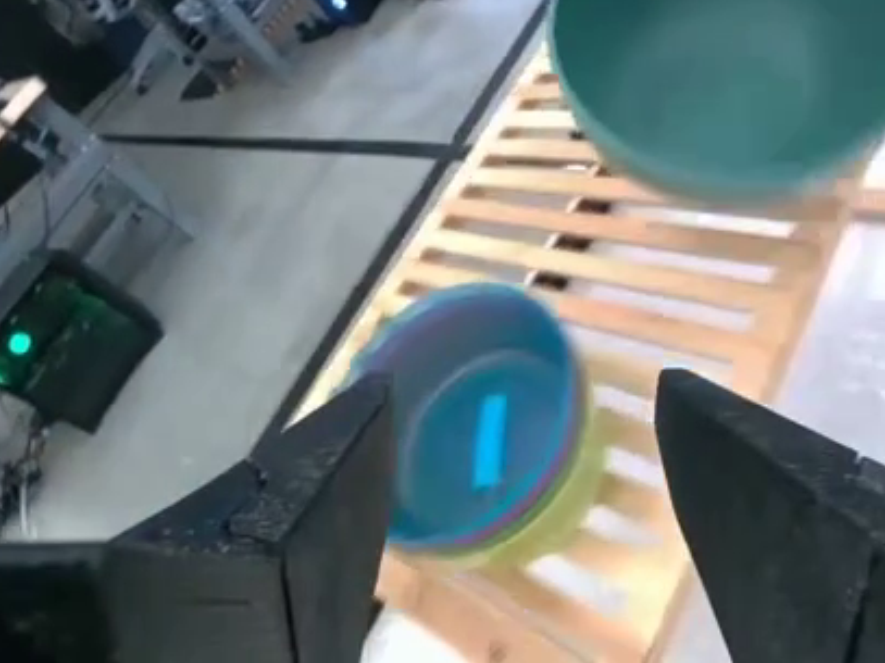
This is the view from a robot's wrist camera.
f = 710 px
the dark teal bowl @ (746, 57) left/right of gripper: Right.
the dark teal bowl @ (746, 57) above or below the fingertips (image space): Above.
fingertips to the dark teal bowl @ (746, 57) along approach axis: 24.7 centimeters.
